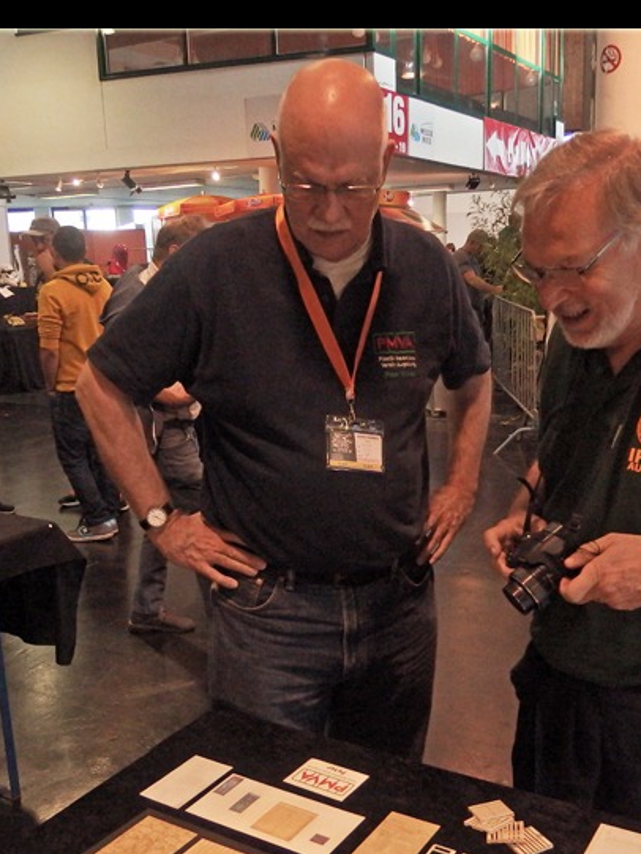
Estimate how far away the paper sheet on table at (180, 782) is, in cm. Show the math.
Endpoints: (140, 794), (232, 767)
Physical size ~ 12.6 cm
Size in the image = sqrt((232 - 140)**2 + (794 - 767)**2) = 96 px
Focal length ~ 870 px
Distance from the camera = focal length * physical size / size in the image = 870 * 12.6 / 96 = 114.2 cm
